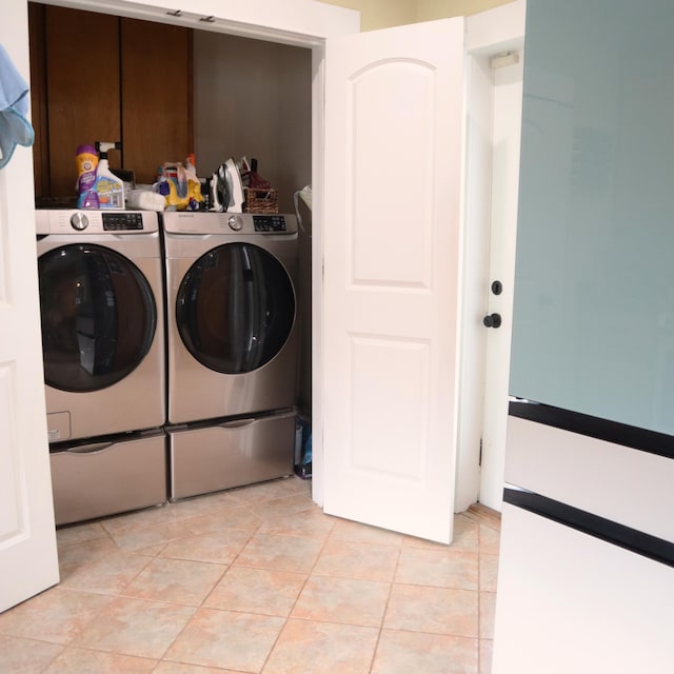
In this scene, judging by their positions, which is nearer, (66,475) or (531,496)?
(531,496)

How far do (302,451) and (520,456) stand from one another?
2.24 m

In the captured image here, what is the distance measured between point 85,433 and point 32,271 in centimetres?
85

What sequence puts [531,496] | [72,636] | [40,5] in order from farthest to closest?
[40,5], [72,636], [531,496]

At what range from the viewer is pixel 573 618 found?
4.14ft

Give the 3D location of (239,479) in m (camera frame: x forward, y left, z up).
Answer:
(3.28, 0.46, -0.68)

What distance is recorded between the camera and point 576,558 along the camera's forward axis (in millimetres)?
1246

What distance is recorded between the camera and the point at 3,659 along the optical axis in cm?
199

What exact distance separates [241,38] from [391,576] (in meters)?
3.06

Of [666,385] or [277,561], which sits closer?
[666,385]

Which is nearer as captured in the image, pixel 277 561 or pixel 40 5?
pixel 277 561

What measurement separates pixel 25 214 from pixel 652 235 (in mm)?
1862

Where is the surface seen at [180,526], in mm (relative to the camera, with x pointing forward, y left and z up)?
(2895, 656, -793)

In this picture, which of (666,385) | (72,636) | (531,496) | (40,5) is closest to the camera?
(666,385)

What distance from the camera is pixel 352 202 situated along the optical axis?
2760 millimetres

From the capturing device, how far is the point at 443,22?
2480 mm

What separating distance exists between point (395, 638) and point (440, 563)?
1.74 feet

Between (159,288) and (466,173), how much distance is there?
53.5 inches

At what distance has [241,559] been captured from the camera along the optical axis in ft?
8.56

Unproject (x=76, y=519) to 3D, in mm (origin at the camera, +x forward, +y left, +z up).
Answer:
(2852, 1078, -755)

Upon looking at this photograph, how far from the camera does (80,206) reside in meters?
2.81

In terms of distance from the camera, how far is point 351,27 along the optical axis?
2.81 meters

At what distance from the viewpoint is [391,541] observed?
9.09 feet
